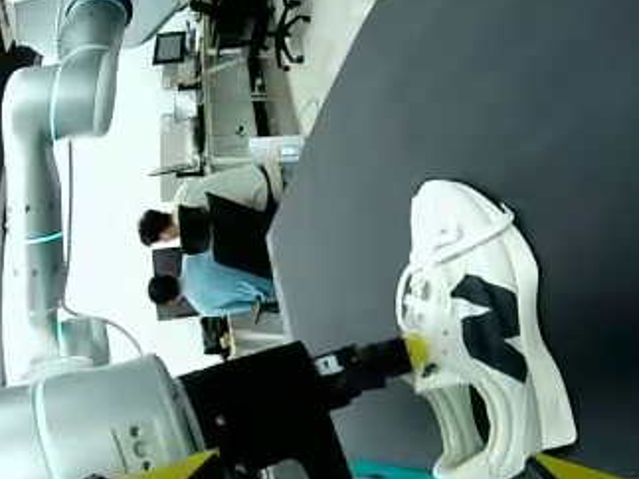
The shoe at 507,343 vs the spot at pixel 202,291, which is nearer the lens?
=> the shoe at 507,343
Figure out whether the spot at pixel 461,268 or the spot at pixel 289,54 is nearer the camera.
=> the spot at pixel 461,268
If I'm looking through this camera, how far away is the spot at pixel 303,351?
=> roughly 0.25 m
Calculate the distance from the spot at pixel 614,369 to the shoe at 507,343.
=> roughly 0.09 m
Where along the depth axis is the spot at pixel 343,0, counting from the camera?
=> roughly 2.57 m
